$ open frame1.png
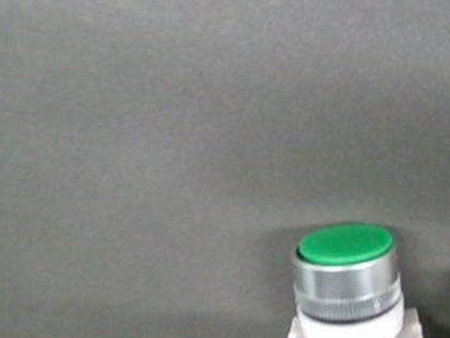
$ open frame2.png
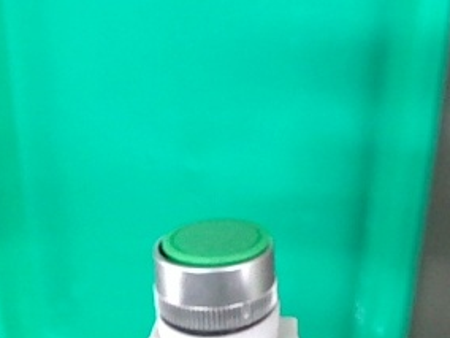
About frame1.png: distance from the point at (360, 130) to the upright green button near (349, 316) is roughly 4.8 cm
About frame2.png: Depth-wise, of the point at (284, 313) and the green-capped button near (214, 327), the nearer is the green-capped button near (214, 327).
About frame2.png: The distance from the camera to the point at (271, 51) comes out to 32.9 cm.
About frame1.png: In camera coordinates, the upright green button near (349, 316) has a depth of 14.5 cm.
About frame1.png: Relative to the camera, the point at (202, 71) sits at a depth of 16.6 cm.
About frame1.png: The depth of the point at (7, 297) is 19.5 cm.
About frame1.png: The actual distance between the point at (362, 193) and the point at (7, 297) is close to 11.1 cm.
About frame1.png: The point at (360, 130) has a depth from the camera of 16.1 cm.
